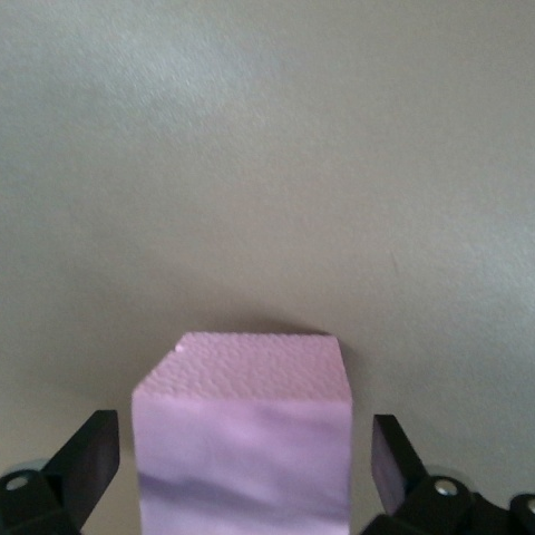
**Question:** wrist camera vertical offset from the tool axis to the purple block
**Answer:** Up 1.2 in.

